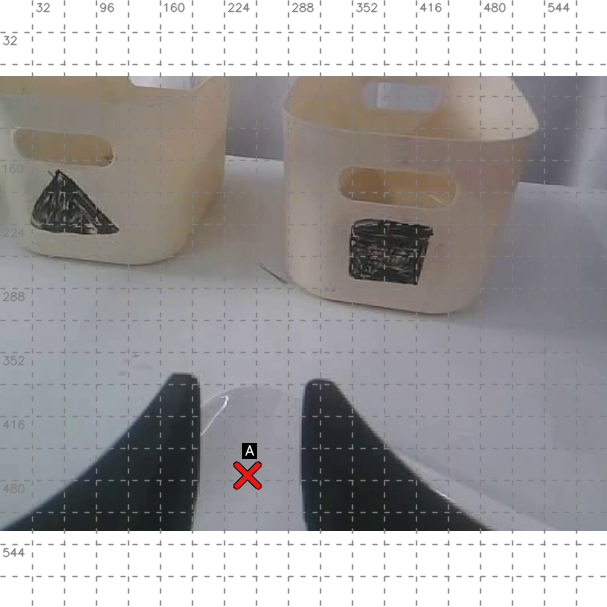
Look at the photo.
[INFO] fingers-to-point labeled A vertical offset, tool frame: Down 158 mm
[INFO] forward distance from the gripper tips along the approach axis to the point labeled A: 167 mm
